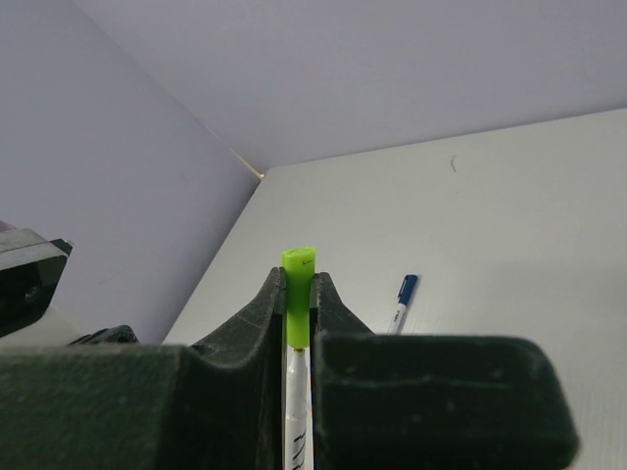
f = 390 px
nearer the camera? point (215, 237) or the light green pen cap located at (298, 290)

the light green pen cap located at (298, 290)

Check which of point (447, 61) and point (571, 26) is farther from the camera.

point (447, 61)

Which is farther from the spot the photo was taken from, point (358, 123) or point (554, 388)?

point (358, 123)

What's the camera's distance to point (213, 65)?

~679 mm

Say how far point (554, 388) is from the light green pen cap located at (298, 290).

~114 mm

Tell me if point (206, 274) is beyond 2000 mm from the camera. Yes or no?

no

How distant is point (358, 123) from point (206, 274)?

~429 mm

